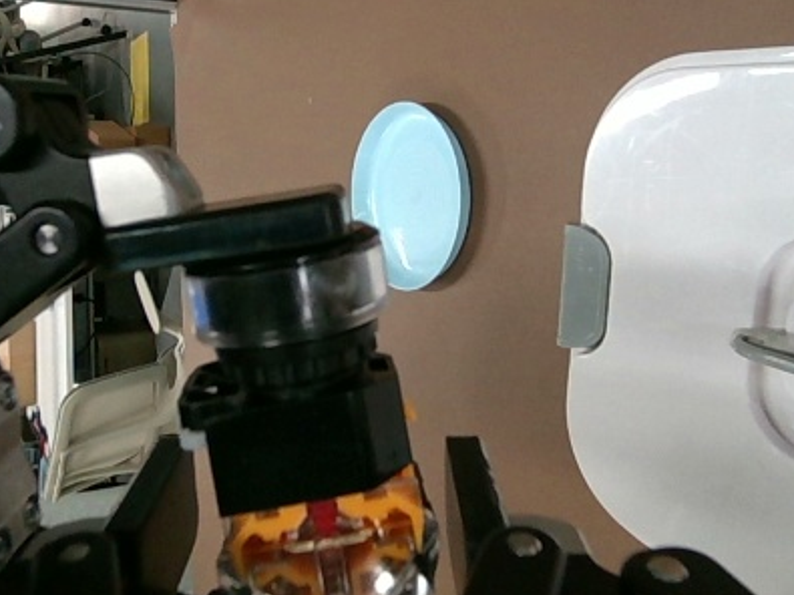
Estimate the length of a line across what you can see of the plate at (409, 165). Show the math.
Physical size ≈ 17.8 cm
Edges: (411, 103), (411, 290)
Apparent size = 290 - 103 = 187 px
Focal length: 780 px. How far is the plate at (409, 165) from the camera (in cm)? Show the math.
Depth = focal length × physical size / apparent size = 780 × 17.8 / 187 = 74.2 cm
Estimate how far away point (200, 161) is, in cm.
124.0
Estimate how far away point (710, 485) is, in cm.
33.9
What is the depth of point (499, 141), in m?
0.666
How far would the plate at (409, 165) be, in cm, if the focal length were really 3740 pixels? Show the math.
Depth = focal length × physical size / apparent size = 3740 × 17.8 / 187 = 356.0 cm
